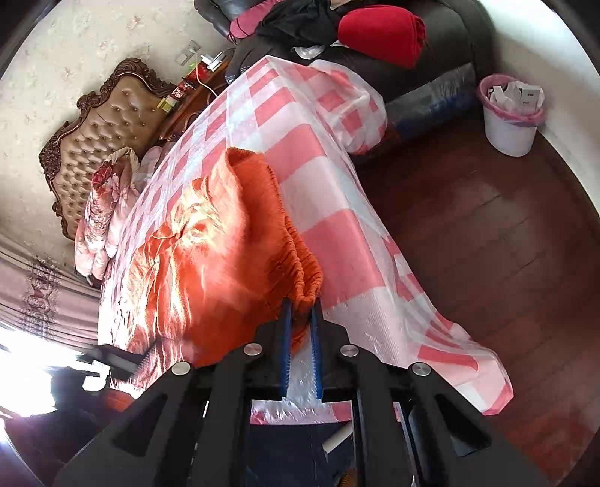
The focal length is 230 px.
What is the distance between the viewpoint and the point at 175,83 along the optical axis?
1.052 m

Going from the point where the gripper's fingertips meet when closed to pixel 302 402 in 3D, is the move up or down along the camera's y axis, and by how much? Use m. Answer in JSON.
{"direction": "down", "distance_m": 0.059}

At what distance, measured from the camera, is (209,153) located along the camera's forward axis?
0.311 metres

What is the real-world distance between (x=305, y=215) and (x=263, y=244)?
0.130ft

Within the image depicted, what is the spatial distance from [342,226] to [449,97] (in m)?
0.753

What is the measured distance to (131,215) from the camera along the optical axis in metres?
0.627

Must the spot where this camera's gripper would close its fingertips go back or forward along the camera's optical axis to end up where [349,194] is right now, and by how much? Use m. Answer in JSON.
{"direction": "forward", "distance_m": 0.031}

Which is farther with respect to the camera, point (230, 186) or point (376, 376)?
point (230, 186)

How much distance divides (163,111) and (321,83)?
1282 mm

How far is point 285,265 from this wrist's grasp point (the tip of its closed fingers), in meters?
0.029

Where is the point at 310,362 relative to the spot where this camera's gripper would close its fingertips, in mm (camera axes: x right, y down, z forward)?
(4, 31, -2)

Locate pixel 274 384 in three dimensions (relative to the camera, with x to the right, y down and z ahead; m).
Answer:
(-0.008, 0.042, 0.064)

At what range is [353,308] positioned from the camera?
0.125 metres

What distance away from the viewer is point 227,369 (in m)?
0.064

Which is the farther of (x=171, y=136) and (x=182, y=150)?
(x=171, y=136)

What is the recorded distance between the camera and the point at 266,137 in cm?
22.7

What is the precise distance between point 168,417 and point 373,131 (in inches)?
25.66

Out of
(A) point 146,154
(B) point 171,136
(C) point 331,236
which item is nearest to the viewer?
(C) point 331,236

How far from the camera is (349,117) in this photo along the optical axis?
0.469 meters

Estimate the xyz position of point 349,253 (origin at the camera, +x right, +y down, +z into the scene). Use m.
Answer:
(0.028, 0.002, 0.136)

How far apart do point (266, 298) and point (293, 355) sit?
0.133ft

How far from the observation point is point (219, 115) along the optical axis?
355 mm

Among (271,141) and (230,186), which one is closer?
(230,186)

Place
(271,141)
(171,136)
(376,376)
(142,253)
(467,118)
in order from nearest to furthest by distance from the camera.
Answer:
(376,376)
(271,141)
(142,253)
(467,118)
(171,136)

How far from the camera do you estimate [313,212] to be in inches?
6.29

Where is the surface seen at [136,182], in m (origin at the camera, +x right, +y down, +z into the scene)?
(-1.048, -0.423, 1.158)

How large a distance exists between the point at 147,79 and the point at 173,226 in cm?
145.2
